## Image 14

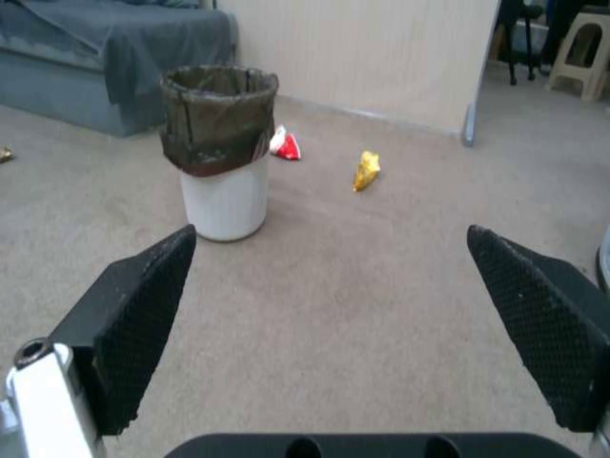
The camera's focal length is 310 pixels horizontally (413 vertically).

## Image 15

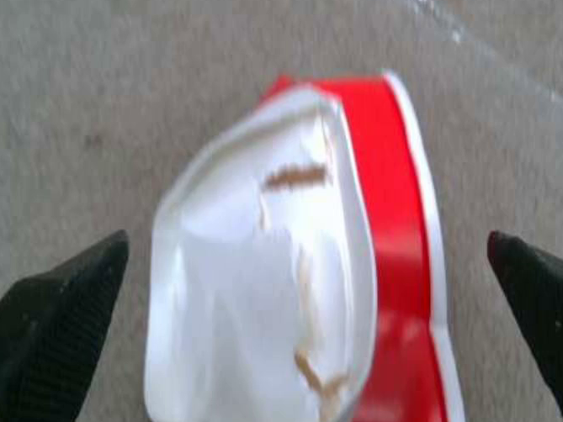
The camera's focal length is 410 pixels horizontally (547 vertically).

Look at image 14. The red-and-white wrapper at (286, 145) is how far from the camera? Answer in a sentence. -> I'd say 113.1 centimeters.
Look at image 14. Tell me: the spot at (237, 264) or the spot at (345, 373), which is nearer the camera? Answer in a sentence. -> That's the spot at (345, 373).
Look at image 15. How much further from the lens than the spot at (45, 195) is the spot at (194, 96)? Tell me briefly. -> About 2.7 centimeters.
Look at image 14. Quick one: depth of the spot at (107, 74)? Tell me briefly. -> Looks like 100.5 centimeters.
